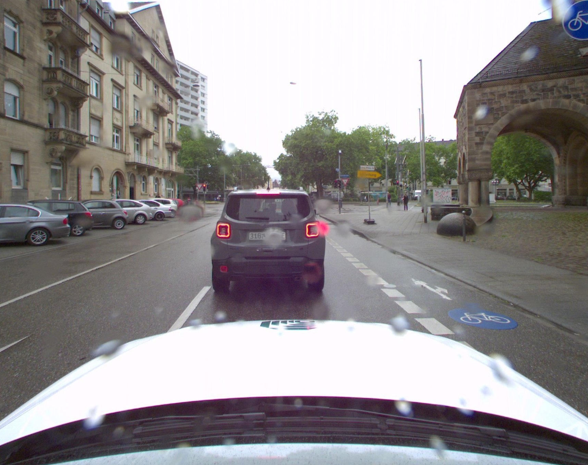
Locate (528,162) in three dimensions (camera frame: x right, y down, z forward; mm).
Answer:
(40052, -12086, 57456)

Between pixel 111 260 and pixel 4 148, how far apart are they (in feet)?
46.4

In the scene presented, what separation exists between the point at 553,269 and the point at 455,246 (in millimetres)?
2889

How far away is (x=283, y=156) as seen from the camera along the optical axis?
7596 centimetres

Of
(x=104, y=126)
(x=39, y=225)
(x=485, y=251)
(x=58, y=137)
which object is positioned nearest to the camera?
(x=485, y=251)

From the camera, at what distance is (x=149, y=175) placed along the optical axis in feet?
116

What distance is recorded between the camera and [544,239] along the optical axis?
390 inches

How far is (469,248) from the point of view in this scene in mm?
9390

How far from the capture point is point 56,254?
9.70 meters

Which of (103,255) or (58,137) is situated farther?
(58,137)

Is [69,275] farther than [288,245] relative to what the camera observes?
Yes

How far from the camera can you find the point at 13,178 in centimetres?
1801

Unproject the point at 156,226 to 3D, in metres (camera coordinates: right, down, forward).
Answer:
(-8.27, -0.44, 19.66)

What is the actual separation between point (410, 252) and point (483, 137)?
1072 cm

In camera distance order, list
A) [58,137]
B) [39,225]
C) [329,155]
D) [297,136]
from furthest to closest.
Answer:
[329,155]
[297,136]
[58,137]
[39,225]

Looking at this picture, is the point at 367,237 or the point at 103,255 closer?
the point at 103,255

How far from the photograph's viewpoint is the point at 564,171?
64.5ft

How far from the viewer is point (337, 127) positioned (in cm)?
7661

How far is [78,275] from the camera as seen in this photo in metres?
6.88

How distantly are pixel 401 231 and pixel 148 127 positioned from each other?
96.5 feet

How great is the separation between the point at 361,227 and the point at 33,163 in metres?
18.8

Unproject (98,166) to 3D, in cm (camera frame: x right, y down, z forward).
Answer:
(-1552, -519, 2541)

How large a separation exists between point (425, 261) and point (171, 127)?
42.7 metres
